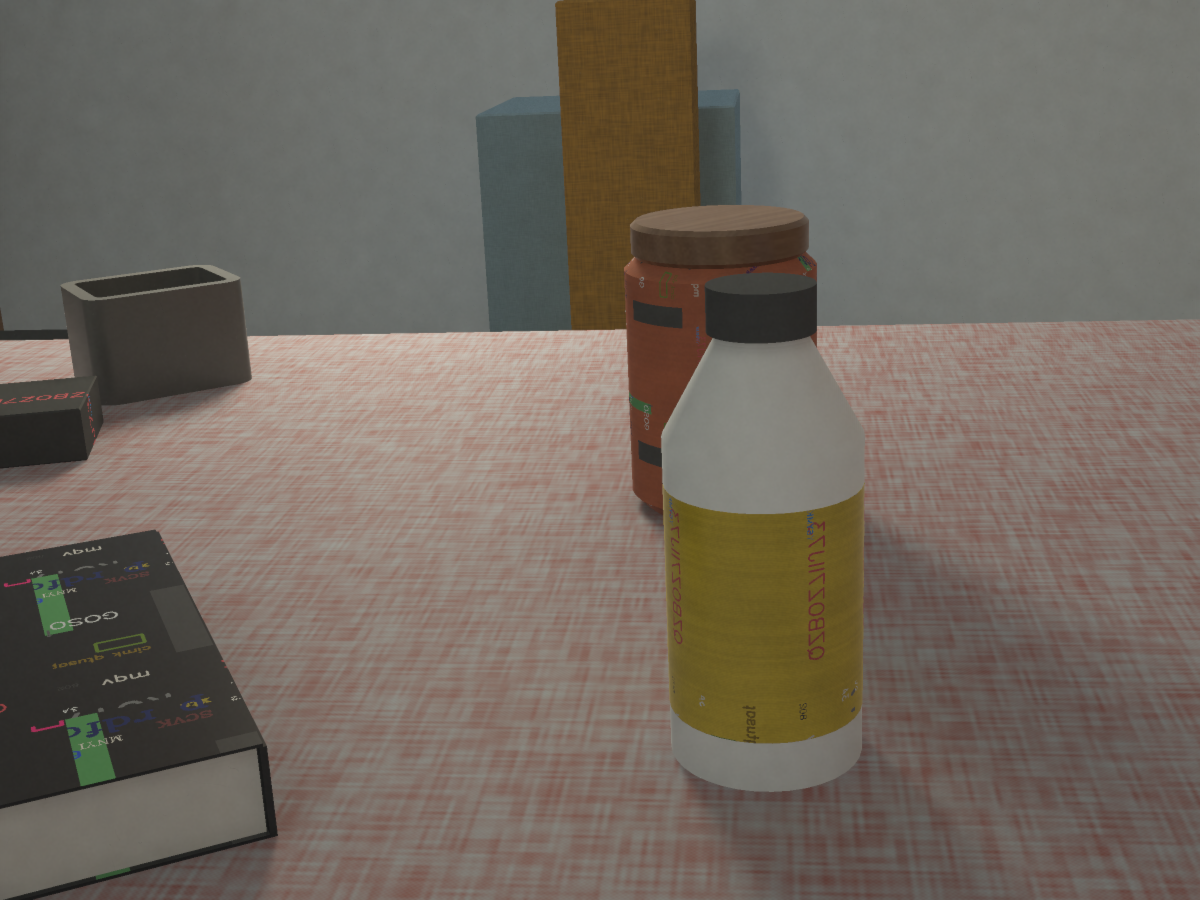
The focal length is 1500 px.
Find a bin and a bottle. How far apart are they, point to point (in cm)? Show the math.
Bin: at (158, 332), depth ≈ 85.1 cm
Bottle: at (764, 547), depth ≈ 39.5 cm
Difference across the image ≈ 30.8 cm
Depth difference = 85.1 − 39.5 = 45.6 cm
Total distance = √(difference across the image² + depth difference²) = √(30.8² + 45.6²) = 55.0 cm
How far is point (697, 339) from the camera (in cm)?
59.4
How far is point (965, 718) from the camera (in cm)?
45.3
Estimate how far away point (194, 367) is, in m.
0.867
